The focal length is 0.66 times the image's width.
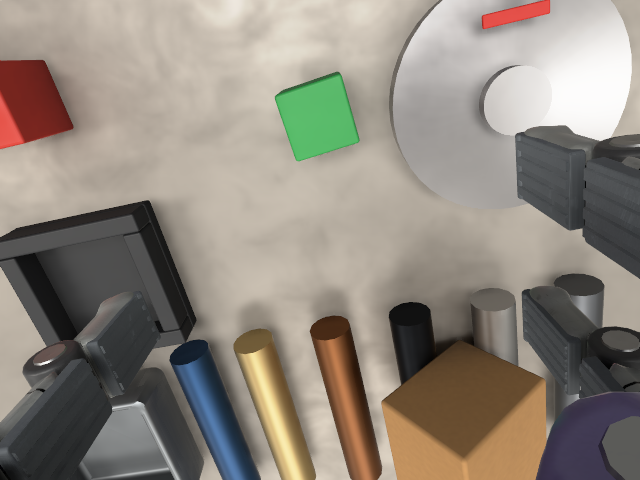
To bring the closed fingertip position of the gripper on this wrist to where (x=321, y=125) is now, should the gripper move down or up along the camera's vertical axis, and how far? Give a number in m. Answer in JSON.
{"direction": "up", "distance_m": 0.089}

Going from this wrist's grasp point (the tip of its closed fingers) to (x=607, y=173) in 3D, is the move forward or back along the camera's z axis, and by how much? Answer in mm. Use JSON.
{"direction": "back", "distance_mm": 61}

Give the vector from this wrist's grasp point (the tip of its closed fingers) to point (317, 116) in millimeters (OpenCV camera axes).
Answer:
(-4, -94, 129)

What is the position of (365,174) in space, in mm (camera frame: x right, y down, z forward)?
(36, -52, 336)

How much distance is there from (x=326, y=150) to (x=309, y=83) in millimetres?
43

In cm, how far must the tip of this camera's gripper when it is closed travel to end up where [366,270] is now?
22.7

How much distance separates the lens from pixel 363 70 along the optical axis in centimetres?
30.6

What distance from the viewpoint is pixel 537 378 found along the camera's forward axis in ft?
1.060

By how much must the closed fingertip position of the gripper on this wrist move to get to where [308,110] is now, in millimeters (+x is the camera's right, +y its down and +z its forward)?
(-10, -97, 128)

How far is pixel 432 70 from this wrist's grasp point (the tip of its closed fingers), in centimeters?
20.2

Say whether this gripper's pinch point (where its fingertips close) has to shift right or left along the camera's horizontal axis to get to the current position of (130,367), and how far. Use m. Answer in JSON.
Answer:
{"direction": "left", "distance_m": 0.062}

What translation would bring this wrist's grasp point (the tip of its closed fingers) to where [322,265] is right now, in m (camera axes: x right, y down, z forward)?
(0.000, 0.008, 0.222)

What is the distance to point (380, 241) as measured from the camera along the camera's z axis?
35.9 centimetres

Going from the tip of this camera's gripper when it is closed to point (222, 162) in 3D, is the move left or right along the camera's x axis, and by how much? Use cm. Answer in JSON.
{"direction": "left", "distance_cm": 7.9}

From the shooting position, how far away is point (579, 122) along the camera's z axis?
29.7cm

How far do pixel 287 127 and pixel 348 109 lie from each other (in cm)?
4.1

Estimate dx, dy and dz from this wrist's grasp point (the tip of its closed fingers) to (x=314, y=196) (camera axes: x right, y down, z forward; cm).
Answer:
(-0.7, -4.9, 19.8)

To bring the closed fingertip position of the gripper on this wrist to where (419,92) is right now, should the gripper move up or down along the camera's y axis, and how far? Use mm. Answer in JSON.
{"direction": "up", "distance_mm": 115}

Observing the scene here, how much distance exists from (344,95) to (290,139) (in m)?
0.045

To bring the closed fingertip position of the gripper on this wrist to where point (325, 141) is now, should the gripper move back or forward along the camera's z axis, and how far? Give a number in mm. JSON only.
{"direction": "forward", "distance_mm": 135}
